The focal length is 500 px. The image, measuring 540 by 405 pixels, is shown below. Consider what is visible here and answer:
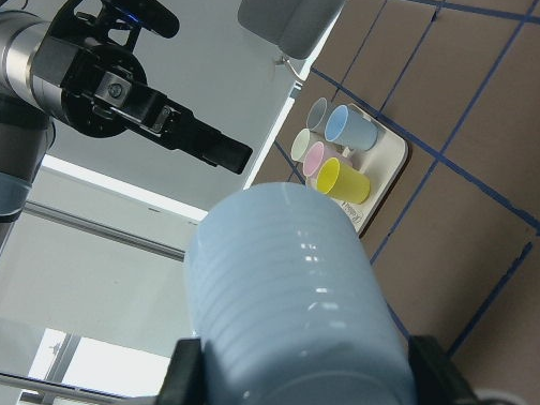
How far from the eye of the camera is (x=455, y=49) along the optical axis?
0.864 meters

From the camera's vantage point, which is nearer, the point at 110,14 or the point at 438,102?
the point at 110,14

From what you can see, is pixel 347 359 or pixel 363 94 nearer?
pixel 347 359

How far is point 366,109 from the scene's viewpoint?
1070mm

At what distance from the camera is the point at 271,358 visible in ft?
0.413

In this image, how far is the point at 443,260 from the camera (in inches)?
28.73

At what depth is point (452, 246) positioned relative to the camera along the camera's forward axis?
721 millimetres

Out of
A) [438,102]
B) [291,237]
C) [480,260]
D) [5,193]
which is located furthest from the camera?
[438,102]

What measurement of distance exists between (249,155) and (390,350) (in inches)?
11.10

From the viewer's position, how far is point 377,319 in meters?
0.137

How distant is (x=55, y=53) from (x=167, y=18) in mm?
95

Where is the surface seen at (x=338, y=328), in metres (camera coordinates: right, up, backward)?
(0.017, -0.032, -0.128)

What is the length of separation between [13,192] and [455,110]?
658 mm

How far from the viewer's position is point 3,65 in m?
0.423

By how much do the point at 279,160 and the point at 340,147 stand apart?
357mm

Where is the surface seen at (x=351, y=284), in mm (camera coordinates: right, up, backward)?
(24, -24, -146)

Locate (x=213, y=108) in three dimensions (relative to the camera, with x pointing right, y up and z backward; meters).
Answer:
(-0.291, 0.485, -2.560)

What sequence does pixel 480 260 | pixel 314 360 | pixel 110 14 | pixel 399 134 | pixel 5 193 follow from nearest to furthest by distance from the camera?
1. pixel 314 360
2. pixel 110 14
3. pixel 5 193
4. pixel 480 260
5. pixel 399 134

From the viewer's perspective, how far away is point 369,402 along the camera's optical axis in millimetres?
130

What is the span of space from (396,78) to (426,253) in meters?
0.408

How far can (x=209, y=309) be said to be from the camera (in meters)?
0.156

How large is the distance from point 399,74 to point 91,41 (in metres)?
0.741
